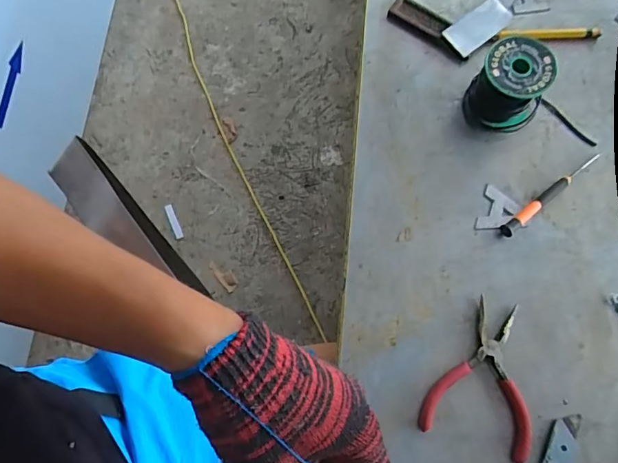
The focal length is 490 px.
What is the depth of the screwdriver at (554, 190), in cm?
51.6
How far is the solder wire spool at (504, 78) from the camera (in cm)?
51.7
